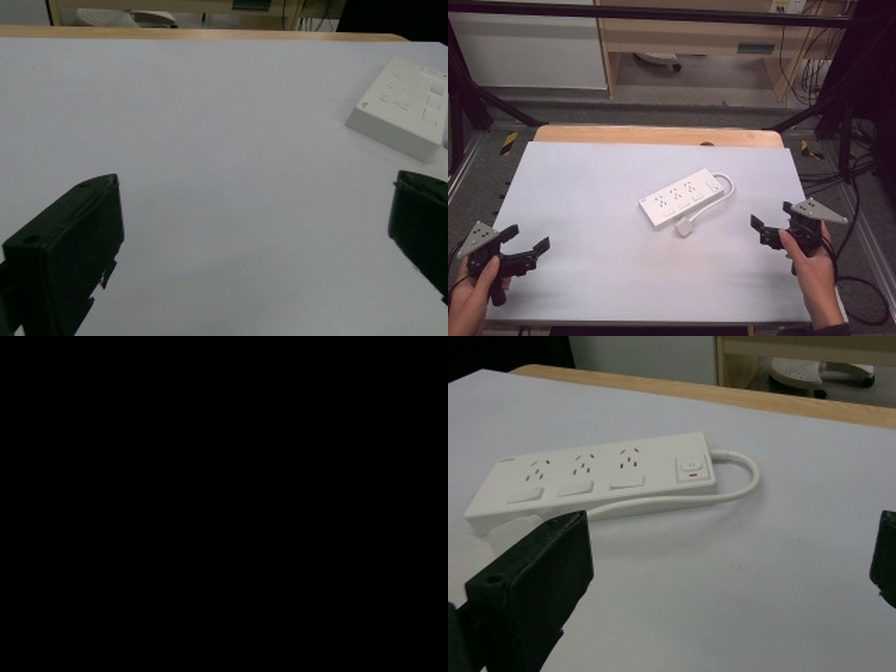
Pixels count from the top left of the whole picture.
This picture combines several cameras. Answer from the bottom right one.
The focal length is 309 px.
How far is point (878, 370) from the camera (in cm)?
196.1
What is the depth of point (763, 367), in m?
2.043
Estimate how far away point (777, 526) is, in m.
0.249
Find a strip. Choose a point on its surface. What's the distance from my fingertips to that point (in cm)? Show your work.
Where the fingertips would meet: pixel (726, 519), depth: about 11.2 cm
Strip: pixel (595, 477), depth: about 27.6 cm
Ahead = object depth - fingertip depth = 27.6 - 11.2 = 16.4 cm
Right of the fingertips: about -10.6 cm
Down from the fingertips: about -2.9 cm
Total distance = sqrt(ahead^2 + right^2 + down^2) = sqrt(16.4^2 + (-10.6)^2 + (-2.9)^2) = 19.7 cm
